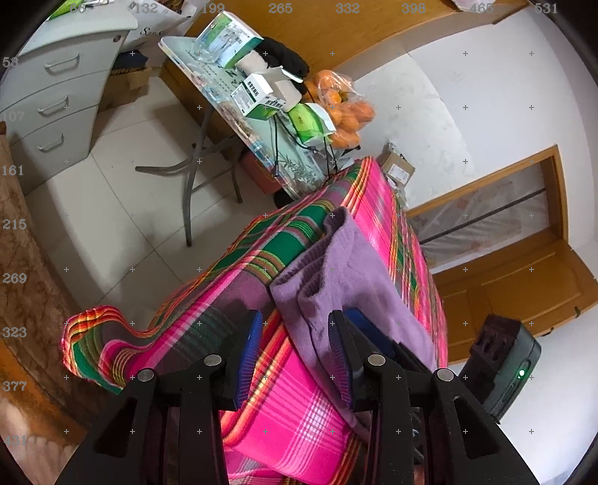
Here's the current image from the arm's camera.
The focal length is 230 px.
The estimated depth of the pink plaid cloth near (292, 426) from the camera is 0.131 m.
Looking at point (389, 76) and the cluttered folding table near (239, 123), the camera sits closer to the cluttered folding table near (239, 123).
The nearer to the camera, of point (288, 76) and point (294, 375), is point (294, 375).
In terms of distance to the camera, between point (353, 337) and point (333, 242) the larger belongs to point (333, 242).
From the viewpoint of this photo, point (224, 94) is 0.394 m away.
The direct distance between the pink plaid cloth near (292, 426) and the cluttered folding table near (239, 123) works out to 0.489 m.
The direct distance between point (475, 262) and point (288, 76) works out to 2.175 m.
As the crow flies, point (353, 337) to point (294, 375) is 0.082 m.
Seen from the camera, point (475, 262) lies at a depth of 1.684 m.
